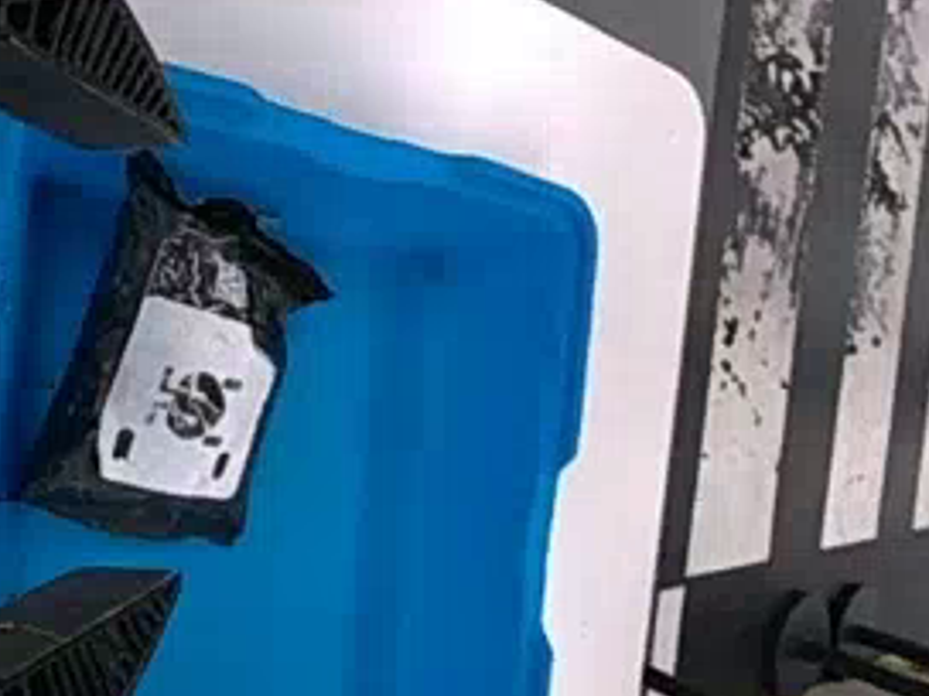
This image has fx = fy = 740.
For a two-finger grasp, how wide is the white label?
2.0 in
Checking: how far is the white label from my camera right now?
10.1 in
